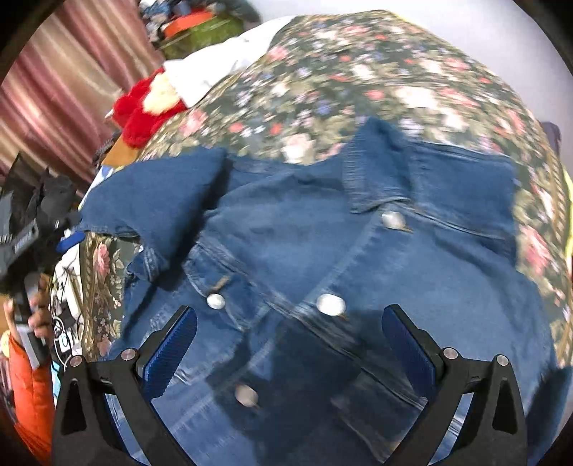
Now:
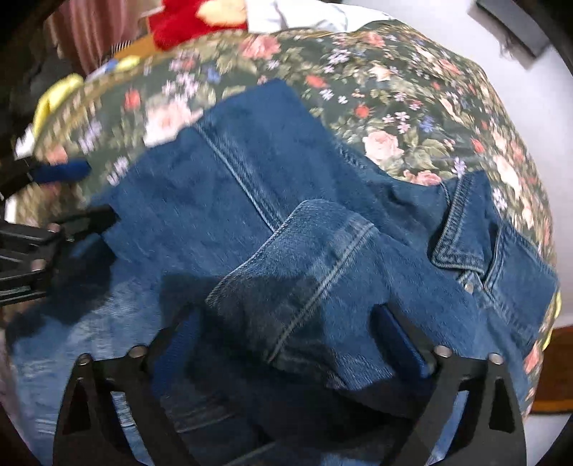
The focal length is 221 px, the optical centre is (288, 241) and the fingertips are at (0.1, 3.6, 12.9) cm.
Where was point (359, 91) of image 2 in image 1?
[270, 114]
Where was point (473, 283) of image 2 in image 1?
[399, 212]
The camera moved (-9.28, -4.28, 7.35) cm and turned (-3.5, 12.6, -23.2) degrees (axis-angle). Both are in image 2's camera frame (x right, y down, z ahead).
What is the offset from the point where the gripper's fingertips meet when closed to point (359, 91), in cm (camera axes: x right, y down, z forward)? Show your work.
In image 1: (270, 114)
Lens distortion: too large to triangulate
Depth by eye: about 20.9 cm
Right of the camera: about 8.5 cm
Down from the camera: about -17.9 cm
From the fingertips = (right, down, depth) - fingertips = (8.5, -17.9, 20.9) - (0.1, 3.6, 12.9) = (8.4, -21.5, 8.0) cm
If I closed now, would that point be between the fingertips? no
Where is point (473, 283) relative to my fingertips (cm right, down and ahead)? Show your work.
In image 1: (399, 212)
Lens distortion: too large to triangulate
Depth by eye: about 13.8 cm
Right of the camera: about 16.0 cm
Down from the camera: about 3.6 cm
From the fingertips = (right, down, depth) - fingertips = (16.0, 3.6, 13.8) - (0.1, 3.6, 12.9) = (15.9, 0.0, 0.9) cm
If I closed now, would that point be between the fingertips? no
